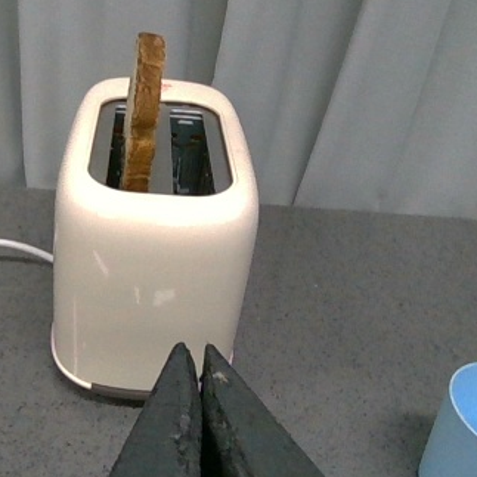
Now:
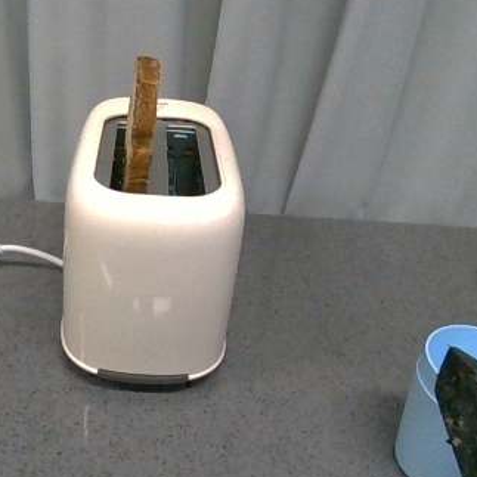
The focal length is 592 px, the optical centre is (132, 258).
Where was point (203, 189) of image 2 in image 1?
[211, 186]
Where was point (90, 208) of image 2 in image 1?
[84, 207]
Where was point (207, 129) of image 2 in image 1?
[216, 115]
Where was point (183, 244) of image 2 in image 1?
[189, 250]
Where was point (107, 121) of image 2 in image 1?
[104, 105]
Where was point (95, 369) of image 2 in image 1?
[88, 384]
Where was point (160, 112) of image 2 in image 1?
[163, 96]
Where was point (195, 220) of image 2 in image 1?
[203, 223]
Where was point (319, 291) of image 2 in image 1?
[333, 292]
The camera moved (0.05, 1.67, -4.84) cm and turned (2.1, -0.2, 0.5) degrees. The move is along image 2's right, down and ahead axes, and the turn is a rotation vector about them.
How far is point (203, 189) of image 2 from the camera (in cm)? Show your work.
Match in image 1: (211, 186)
Lens distortion: small
With the camera's turn undone = (211, 186) rotated by (-2.1, 0.2, -0.5) degrees = (212, 207)
Disparity in y = 207 - 189 = 18 px
Pixels from centre = 207 - 258 = -51 px
Depth = (focal length * move down - pixels from centre * move ahead) / disparity = (592 * 1.67 - (-51) * (-4.84)) / 18 = (988.64 - 246.84) / 18 = 741.8 / 18 = 41.2 cm
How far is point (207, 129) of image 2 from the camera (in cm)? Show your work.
Match in image 1: (216, 115)
Lens distortion: small
With the camera's turn undone = (216, 115) rotated by (-2.1, 0.2, -0.5) degrees = (216, 137)
Disparity in x = 216 - 207 = 9 px, too small to triangulate
Estimated depth ≈ 49.5 cm
